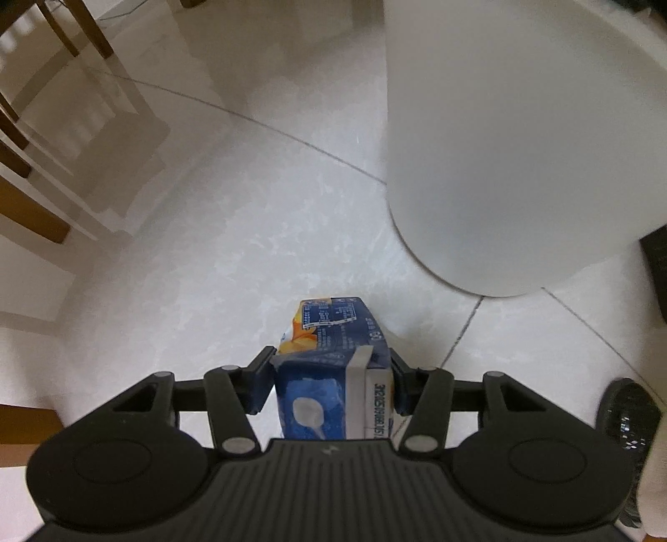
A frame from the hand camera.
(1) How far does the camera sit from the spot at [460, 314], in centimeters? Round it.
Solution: roughly 28 centimeters
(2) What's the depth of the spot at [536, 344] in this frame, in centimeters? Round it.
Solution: roughly 27 centimeters
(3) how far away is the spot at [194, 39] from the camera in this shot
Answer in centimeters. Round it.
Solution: roughly 46 centimeters
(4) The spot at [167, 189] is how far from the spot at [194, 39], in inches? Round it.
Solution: roughly 17 inches
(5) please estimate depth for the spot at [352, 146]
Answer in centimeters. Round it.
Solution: roughly 34 centimeters
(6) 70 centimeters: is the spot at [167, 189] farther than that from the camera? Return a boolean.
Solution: false
